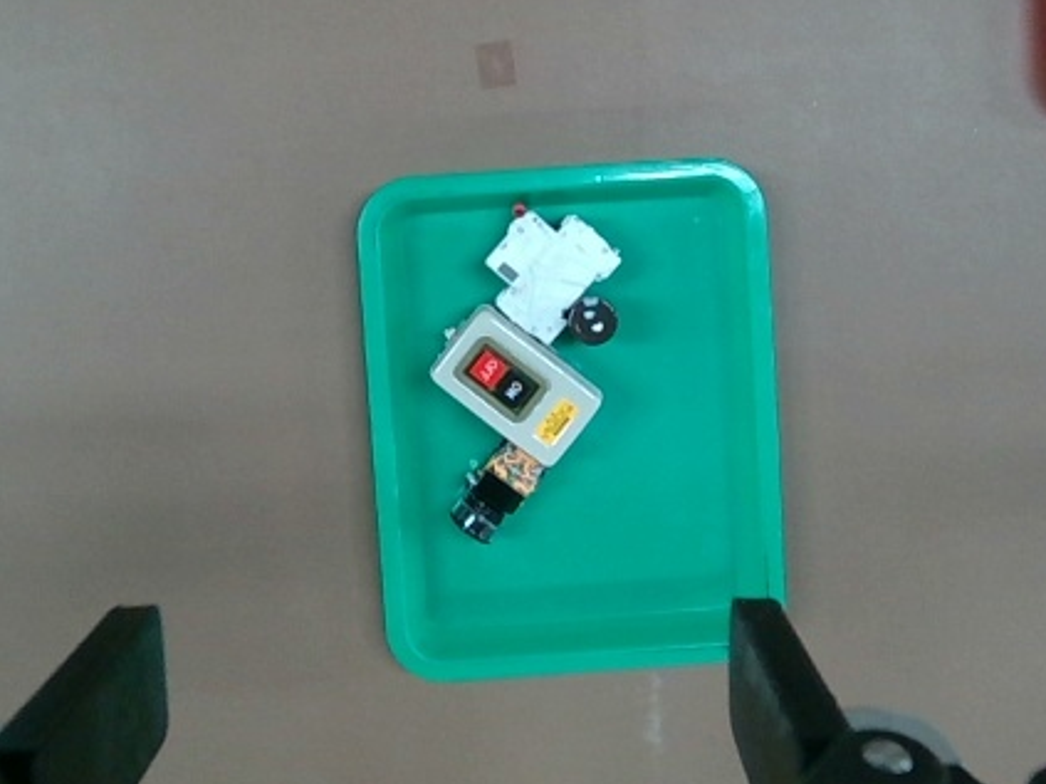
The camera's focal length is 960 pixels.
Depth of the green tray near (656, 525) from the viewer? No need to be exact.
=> 26 inches
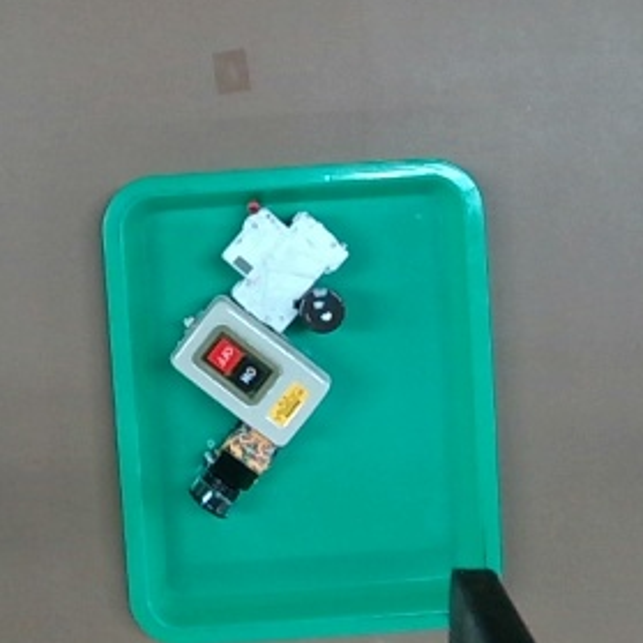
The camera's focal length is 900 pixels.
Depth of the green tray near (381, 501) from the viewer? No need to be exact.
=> 26 inches
